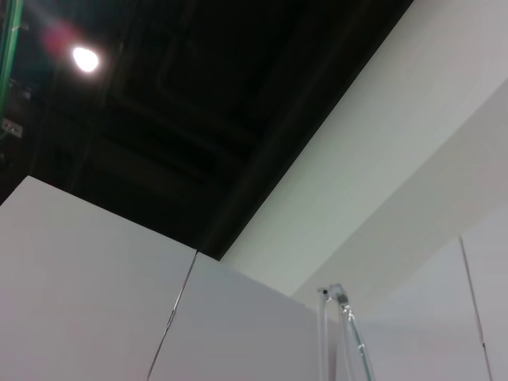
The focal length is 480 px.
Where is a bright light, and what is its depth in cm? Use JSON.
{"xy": [87, 59], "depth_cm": 320.4}
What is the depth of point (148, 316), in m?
0.93
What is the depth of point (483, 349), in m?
0.66
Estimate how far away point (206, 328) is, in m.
0.98
